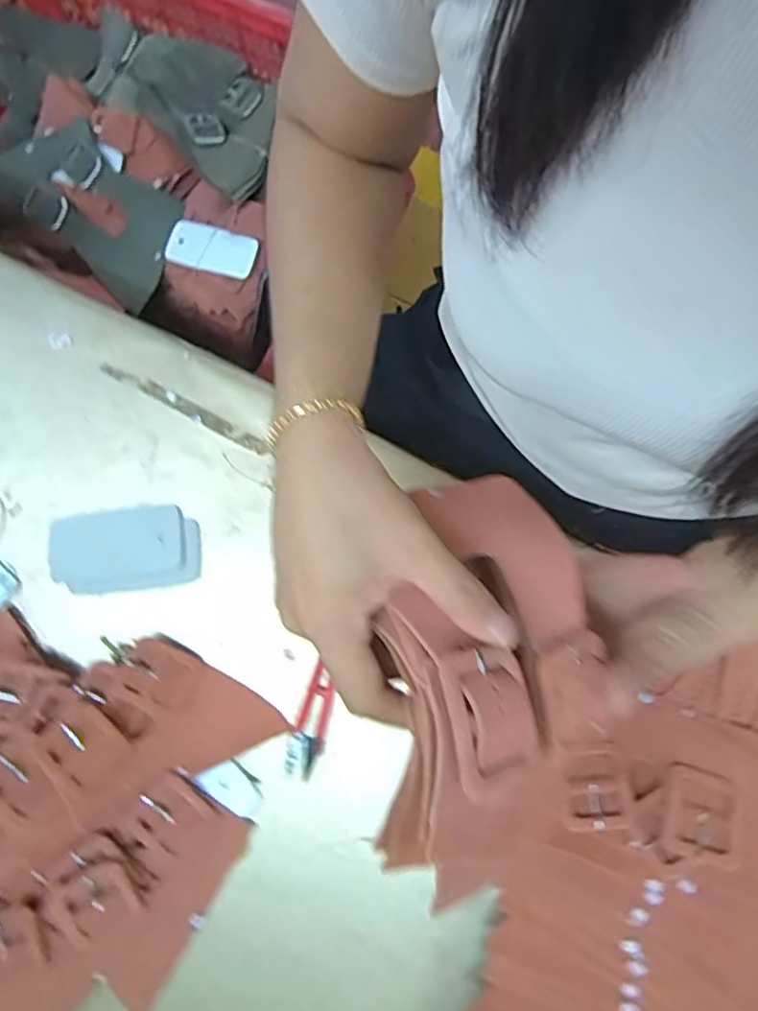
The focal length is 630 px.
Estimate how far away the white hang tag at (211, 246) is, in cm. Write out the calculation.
Endpoints: (168, 237), (255, 263)
Actual size ~ 10.4 cm
Apparent size = sqrt((255 - 168)**2 + (263 - 237)**2) = 91 px
Distance = focal length * actual size / apparent size = 630 * 10.4 / 91 = 72.0 cm
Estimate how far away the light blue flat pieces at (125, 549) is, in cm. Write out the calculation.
Endpoints: (48, 559), (201, 541)
Actual size ~ 11.8 cm
Apparent size = sqrt((201 - 48)**2 + (559 - 541)**2) = 154 px
Distance = focal length * actual size / apparent size = 630 * 11.8 / 154 = 48.3 cm
